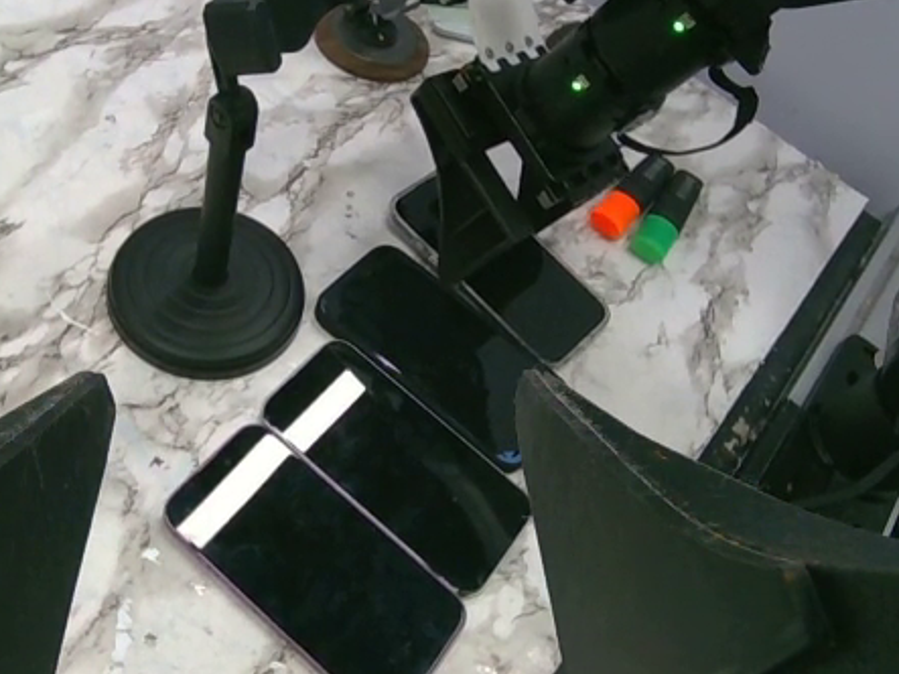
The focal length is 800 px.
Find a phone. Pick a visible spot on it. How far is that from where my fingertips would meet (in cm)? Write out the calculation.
Where the fingertips would meet: pixel (313, 391), depth: about 14.9 cm
Phone: pixel (364, 610), depth: about 37.5 cm
Ahead = object depth - fingertip depth = 37.5 - 14.9 = 22.6 cm
Right of the fingertips: about 1.4 cm
Down from the fingertips: about 13.2 cm
Total distance = sqrt(ahead^2 + right^2 + down^2) = sqrt(22.6^2 + 1.4^2 + 13.2^2) = 26.2 cm
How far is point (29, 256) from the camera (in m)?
0.452
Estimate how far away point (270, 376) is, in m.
0.443
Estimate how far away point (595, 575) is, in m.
0.103
